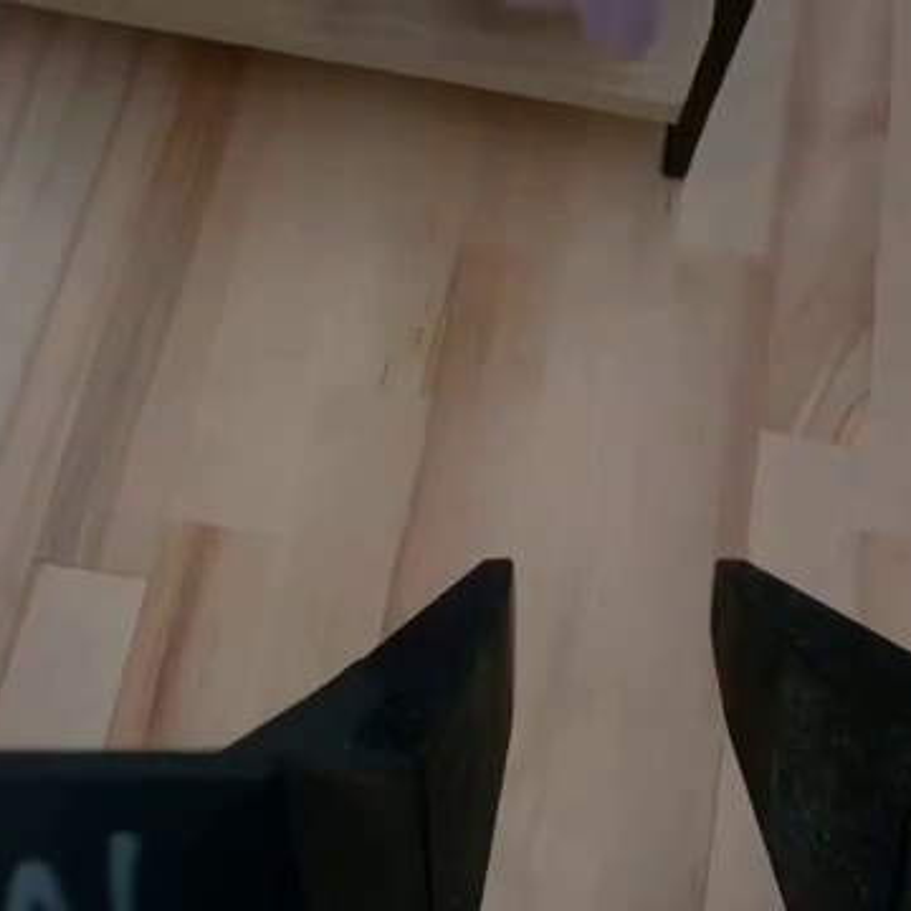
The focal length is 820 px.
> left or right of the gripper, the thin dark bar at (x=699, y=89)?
right
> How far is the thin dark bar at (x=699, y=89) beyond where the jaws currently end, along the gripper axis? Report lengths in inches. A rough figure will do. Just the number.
10
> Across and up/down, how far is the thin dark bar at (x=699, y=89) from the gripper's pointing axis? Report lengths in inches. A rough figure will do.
right: 2, then up: 3
